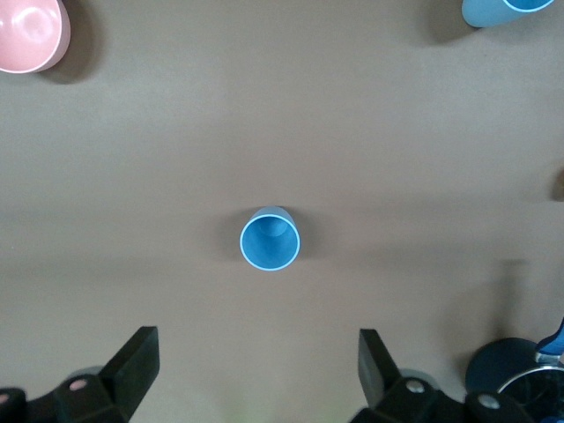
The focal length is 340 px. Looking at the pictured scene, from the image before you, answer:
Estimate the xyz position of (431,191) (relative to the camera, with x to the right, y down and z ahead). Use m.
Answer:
(0.232, -0.034, 0.536)

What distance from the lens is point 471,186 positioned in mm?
534

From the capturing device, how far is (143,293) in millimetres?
581

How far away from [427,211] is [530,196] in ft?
0.536

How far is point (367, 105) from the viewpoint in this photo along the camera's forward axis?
50.5cm

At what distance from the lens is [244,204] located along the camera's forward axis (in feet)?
1.780

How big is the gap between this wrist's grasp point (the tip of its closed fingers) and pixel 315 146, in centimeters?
39.6

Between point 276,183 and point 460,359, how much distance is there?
18.15 inches

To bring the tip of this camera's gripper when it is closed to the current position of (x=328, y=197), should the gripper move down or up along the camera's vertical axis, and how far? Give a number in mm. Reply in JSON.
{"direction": "up", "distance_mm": 84}

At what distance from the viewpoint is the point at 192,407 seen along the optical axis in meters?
0.639

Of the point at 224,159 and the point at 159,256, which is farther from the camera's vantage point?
the point at 159,256

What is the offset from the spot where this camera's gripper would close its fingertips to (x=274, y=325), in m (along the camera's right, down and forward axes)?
(-0.006, 0.137, 0.432)

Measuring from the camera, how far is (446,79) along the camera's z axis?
49.6cm

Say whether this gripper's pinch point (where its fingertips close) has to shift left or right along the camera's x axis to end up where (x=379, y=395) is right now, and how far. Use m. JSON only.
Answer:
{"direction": "right", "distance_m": 0.043}

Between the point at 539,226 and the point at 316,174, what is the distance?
1.230 feet

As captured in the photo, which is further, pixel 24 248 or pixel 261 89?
pixel 24 248

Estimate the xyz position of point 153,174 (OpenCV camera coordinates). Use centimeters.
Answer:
(-20.4, -5.9, 53.2)

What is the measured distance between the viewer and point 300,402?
2.084 ft

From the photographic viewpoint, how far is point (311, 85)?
49.9 cm

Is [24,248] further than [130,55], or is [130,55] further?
[24,248]

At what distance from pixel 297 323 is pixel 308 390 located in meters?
0.143

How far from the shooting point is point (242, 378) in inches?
24.51

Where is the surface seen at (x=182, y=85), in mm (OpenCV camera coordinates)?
(-149, -187, 500)

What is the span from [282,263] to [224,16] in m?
0.356

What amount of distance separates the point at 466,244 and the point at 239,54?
18.32 inches
